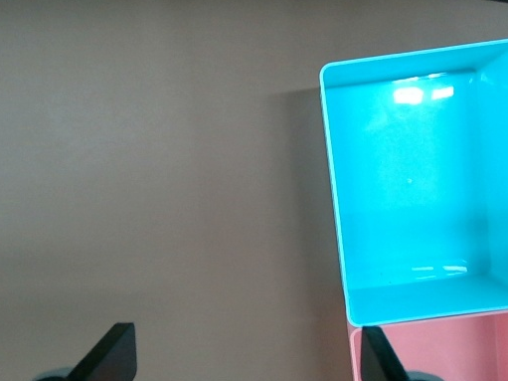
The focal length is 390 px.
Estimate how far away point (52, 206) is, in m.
0.564
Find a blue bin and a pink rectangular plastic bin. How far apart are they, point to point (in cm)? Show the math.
Blue bin: pixel (429, 127), depth ~ 54.1 cm
Pink rectangular plastic bin: pixel (491, 352), depth ~ 56.2 cm
Difference in the image plane ~ 34.2 cm
Depth difference = 56.2 - 54.1 = 2.1 cm
Straight-line distance = sqrt(difference in the image plane**2 + depth difference**2) = sqrt(34.2**2 + 2.1**2) = 34.3 cm
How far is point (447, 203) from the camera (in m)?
0.551
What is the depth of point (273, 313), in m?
0.573
